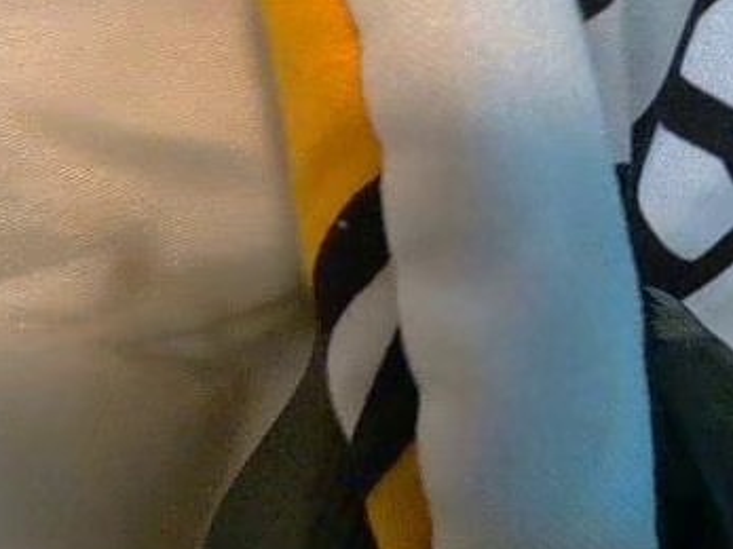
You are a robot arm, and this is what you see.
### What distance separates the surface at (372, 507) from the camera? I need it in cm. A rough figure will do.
~6 cm.

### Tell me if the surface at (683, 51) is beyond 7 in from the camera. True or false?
False.

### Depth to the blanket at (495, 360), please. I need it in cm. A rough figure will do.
~6 cm.

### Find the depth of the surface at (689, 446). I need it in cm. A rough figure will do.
~6 cm.

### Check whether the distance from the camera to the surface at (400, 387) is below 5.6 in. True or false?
True.

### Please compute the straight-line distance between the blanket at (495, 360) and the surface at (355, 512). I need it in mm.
~16 mm.

